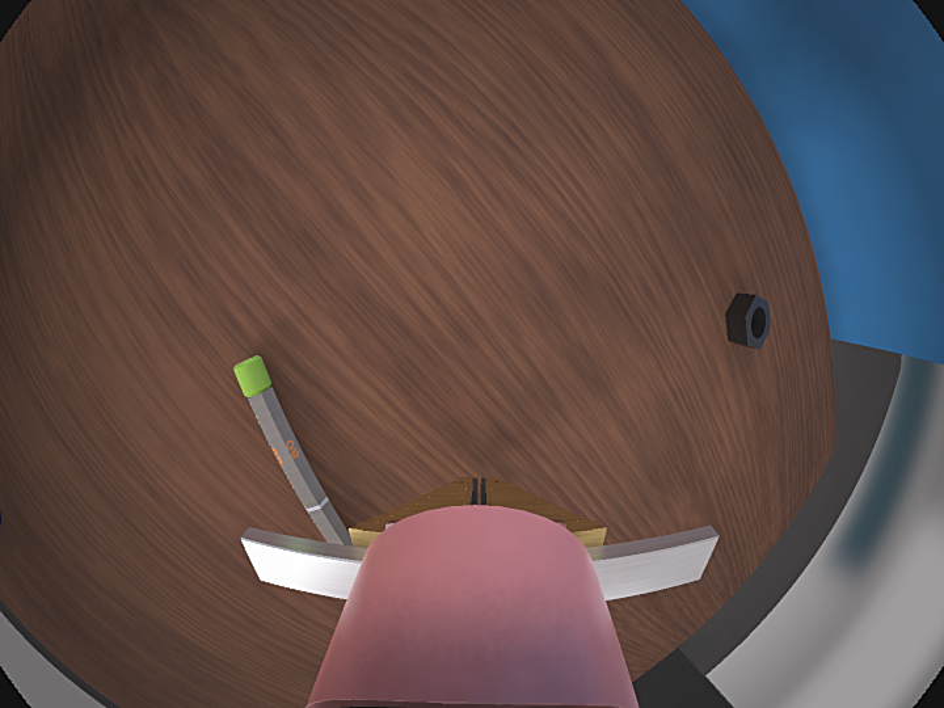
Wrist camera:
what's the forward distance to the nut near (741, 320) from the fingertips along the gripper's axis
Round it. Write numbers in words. three centimetres
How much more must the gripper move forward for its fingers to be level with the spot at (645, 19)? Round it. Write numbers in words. four centimetres
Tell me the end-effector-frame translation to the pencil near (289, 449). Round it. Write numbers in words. left: six centimetres, then up: two centimetres, then back: two centimetres
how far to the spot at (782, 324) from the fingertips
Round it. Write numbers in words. twenty-one centimetres
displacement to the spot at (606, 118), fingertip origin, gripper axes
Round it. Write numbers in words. right: five centimetres, then up: fourteen centimetres, then forward: three centimetres
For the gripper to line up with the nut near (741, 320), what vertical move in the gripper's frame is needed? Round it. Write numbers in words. up: six centimetres
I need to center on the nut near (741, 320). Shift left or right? right
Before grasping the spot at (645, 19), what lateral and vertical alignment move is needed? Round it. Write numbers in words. right: nine centimetres, then up: twenty-two centimetres
